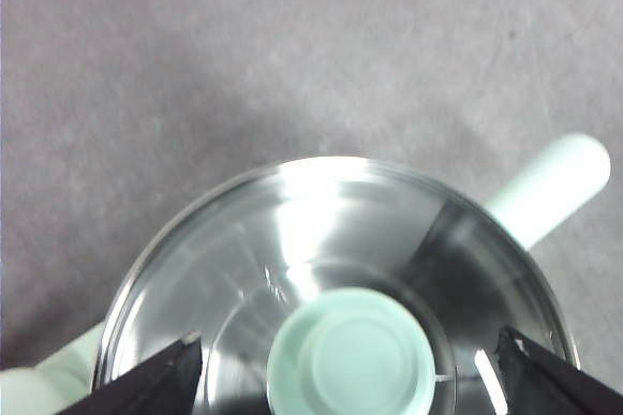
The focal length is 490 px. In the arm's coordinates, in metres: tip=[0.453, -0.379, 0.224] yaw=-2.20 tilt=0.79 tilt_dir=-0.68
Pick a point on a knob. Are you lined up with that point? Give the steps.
Knob: pixel (353, 375)
Spot straight below the gripper: (355, 344)
Offset right in the image ~ -0.001 m
Offset up in the image ~ -0.008 m
Image right, in the arm's axes = (cos(yaw), sin(yaw)) = (cos(-2.20), sin(-2.20)) = (-0.589, -0.808)
Image up, in the arm's axes = (-sin(yaw), cos(yaw)) = (0.808, -0.589)
Move = offset right * image right + offset up * image up = -0.001 * (-0.589, -0.808) + (-0.008) * (0.808, -0.589) = (-0.006, 0.006) m
Goal = tip + move = (0.453, -0.379) + (-0.006, 0.006) = (0.447, -0.373) m
Length of the move = sqrt((-0.006)**2 + 0.006**2) = 0.008 m
Lined up (within 0.02 m)? 0.008 < 0.02, so yes
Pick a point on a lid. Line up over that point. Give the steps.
Lid: pixel (312, 228)
Spot straight below the gripper: (355, 344)
Offset right in the image ~ -0.013 m
Offset up in the image ~ 0.056 m
Image right, in the arm's axes = (cos(yaw), sin(yaw)) = (cos(-2.20), sin(-2.20)) = (-0.589, -0.808)
Image up, in the arm's axes = (-sin(yaw), cos(yaw)) = (0.808, -0.589)
Move = offset right * image right + offset up * image up = -0.013 * (-0.589, -0.808) + 0.056 * (0.808, -0.589) = (0.053, -0.022) m
Goal = tip + move = (0.453, -0.379) + (0.053, -0.022) = (0.506, -0.401) m
Length of the move = sqrt(0.053**2 + (-0.022)**2) = 0.057 m
Already lined up (within 0.02 m)? 0.057 >= 0.02, so no
